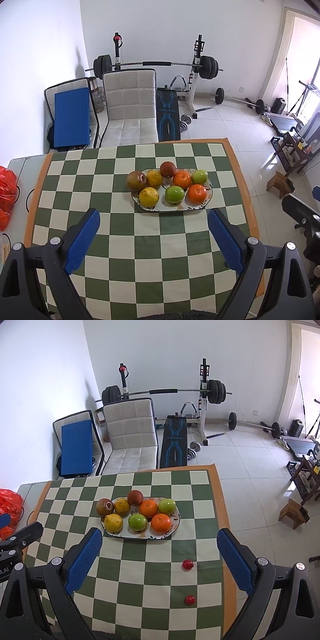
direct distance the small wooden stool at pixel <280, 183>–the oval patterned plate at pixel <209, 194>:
50 in
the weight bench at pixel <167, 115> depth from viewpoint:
66 in
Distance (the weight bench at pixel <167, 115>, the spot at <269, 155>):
57 in
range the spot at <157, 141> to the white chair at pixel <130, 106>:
15 in
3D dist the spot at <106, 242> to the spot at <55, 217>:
9 in
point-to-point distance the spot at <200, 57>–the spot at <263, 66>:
54 in
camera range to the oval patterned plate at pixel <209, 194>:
19 in
